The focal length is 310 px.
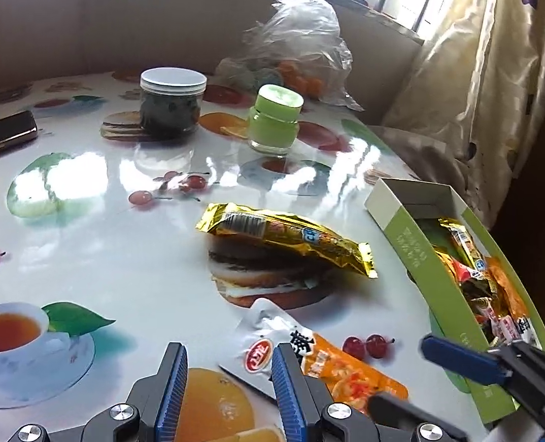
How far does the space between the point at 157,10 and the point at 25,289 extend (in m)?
0.495

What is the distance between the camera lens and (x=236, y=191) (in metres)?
0.267

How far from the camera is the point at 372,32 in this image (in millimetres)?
603

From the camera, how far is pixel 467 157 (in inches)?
23.53

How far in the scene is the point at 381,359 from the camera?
0.617 feet

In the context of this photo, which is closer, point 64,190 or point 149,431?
point 149,431

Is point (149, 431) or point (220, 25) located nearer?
point (149, 431)

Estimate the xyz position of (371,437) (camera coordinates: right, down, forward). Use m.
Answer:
(0.027, 0.052, 0.061)

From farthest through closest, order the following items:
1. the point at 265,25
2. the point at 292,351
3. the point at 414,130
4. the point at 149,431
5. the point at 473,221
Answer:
the point at 414,130 > the point at 265,25 > the point at 473,221 > the point at 292,351 > the point at 149,431

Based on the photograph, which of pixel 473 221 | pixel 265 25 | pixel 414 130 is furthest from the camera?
pixel 414 130

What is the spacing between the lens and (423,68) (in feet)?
2.138

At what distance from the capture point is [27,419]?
0.306 ft

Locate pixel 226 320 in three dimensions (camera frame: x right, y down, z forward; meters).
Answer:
(-0.027, 0.058, 0.175)

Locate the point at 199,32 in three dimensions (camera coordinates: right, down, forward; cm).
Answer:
(-11.5, -34.6, 47.9)

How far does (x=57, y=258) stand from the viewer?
0.166 m

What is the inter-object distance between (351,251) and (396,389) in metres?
0.103

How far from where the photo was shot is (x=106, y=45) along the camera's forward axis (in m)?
0.419

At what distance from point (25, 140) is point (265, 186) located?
255mm

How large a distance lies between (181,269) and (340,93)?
40.1cm

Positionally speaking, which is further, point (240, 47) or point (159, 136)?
point (240, 47)

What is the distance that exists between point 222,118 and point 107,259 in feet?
0.816

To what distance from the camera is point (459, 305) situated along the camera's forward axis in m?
0.211

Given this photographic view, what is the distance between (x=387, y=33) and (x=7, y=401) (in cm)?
86.4
